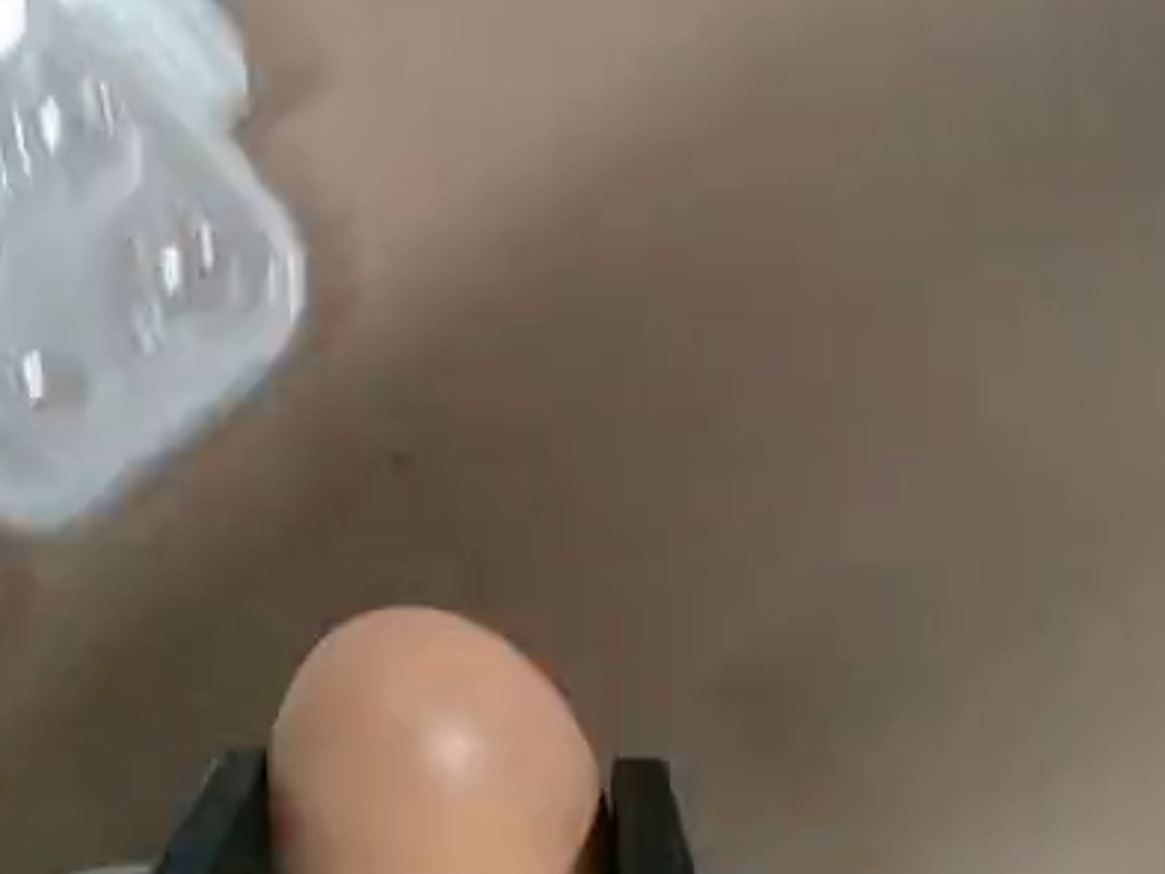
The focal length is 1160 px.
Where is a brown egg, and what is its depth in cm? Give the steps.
Location: (434, 762)
Edges: (278, 825), (595, 816)
Apparent span = sqrt((595 - 278)^2 + (825 - 816)^2) = 317 px
Actual span: about 3.9 cm
Distance from the camera = focal length * actual span / apparent span = 1160 * 3.9 / 317 = 14.3 cm
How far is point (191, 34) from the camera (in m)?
0.272
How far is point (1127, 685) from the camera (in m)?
0.368
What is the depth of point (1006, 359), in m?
0.339
